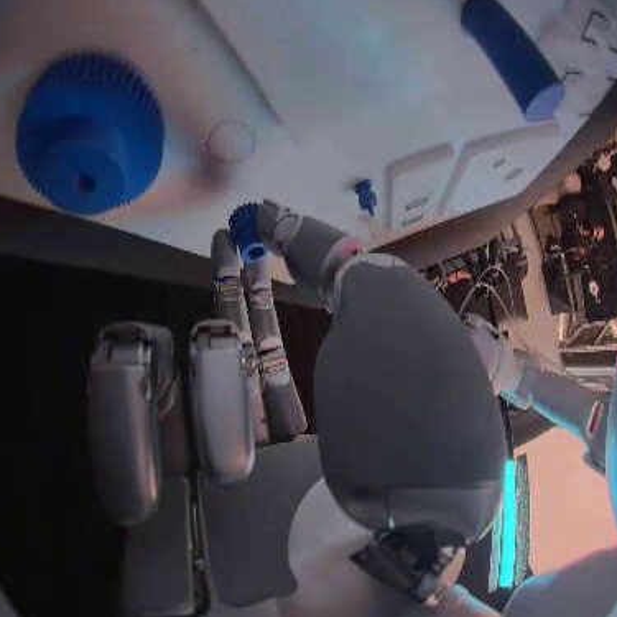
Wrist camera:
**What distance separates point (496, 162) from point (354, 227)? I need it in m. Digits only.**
0.150

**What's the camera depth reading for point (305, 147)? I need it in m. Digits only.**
0.109

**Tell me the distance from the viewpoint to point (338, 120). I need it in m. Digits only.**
0.094

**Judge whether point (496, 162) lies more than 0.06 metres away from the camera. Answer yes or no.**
yes

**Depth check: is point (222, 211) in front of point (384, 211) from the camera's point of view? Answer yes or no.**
yes

